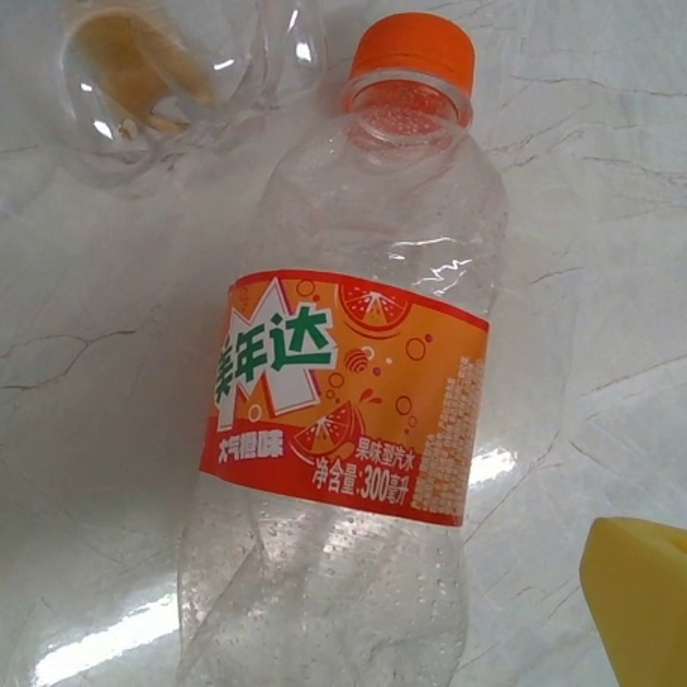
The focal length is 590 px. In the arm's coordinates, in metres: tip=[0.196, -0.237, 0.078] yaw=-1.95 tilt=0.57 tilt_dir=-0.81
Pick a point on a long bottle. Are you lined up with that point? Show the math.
Long bottle: pixel (322, 565)
Spot straight below the gripper: (264, 525)
Offset right in the picture ≈ 0.009 m
Offset up in the picture ≈ -0.007 m
Picture right, in the arm's axes = (cos(yaw), sin(yaw)) = (cos(-1.95), sin(-1.95)) = (-0.370, -0.929)
Picture up, in the arm's axes = (-sin(yaw), cos(yaw)) = (0.929, -0.370)
Move = offset right · picture right + offset up · picture up = 0.009 · (-0.370, -0.929) + (-0.007) · (0.929, -0.370) = (-0.010, -0.006) m
Goal = tip + move = (0.196, -0.237) + (-0.010, -0.006) = (0.186, -0.243) m
Distance to move = √((-0.010)² + (-0.006)²) = 0.012 m
Lined up (within 0.02 m)? 0.012 < 0.02, so yes
